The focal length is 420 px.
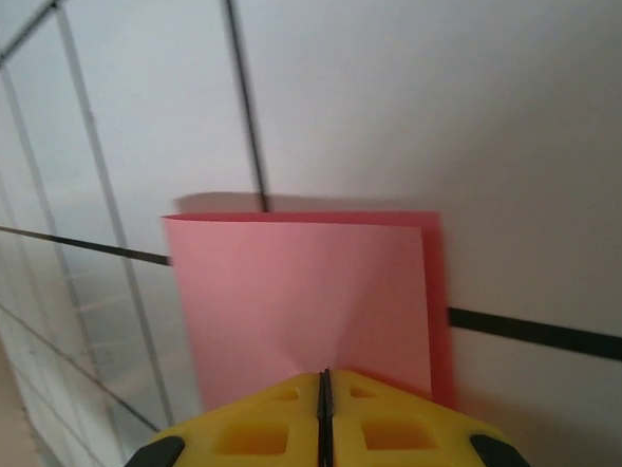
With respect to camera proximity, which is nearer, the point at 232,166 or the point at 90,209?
the point at 232,166

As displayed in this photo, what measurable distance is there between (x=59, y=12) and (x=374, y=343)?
0.17 m

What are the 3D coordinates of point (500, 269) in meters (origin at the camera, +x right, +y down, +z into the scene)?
(0.032, 0.006, 0.070)

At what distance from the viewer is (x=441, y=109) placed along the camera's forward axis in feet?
0.23

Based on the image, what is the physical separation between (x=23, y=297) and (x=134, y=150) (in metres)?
0.31

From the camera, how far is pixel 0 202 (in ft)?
1.07

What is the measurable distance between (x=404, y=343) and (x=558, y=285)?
3.1 cm

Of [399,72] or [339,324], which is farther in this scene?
[339,324]

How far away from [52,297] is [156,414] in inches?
5.70

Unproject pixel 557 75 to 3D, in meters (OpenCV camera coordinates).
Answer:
(0.034, -0.022, 0.057)

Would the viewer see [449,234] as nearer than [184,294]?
Yes

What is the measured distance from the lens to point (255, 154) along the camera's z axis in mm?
104

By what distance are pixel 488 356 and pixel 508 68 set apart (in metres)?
0.05

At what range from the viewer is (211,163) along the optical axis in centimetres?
11.8

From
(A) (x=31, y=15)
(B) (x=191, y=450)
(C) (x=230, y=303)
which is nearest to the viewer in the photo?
(B) (x=191, y=450)

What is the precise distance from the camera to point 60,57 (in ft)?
0.56

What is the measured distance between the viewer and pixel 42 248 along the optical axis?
278mm

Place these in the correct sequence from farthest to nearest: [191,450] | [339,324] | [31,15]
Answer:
[31,15] > [339,324] > [191,450]

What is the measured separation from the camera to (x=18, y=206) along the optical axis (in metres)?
0.29

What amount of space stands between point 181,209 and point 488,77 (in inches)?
4.05

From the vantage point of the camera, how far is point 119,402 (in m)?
0.25

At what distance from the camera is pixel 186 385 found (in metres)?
0.17

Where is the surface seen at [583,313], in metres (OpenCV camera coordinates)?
(0.042, 0.012, 0.063)
